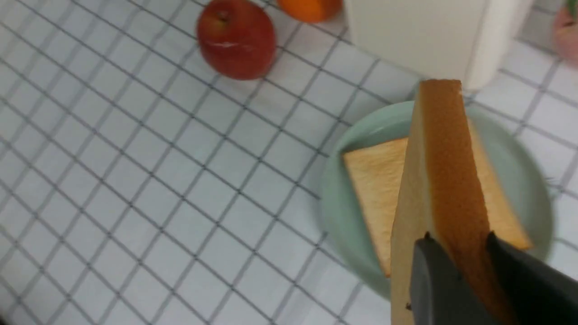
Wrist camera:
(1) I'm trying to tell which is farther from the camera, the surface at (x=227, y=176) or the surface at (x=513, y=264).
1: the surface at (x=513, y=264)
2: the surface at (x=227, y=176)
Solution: 2
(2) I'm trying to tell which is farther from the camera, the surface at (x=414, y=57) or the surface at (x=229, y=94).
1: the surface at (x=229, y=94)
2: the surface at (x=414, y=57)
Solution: 1
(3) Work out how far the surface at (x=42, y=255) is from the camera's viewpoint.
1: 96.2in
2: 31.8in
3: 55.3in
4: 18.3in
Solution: 4
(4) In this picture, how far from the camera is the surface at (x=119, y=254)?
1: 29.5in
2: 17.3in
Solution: 2
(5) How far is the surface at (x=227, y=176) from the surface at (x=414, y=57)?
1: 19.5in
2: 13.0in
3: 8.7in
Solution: 3
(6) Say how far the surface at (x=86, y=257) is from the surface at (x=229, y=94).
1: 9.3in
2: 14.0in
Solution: 1
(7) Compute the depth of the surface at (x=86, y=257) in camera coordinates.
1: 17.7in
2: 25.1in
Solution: 1
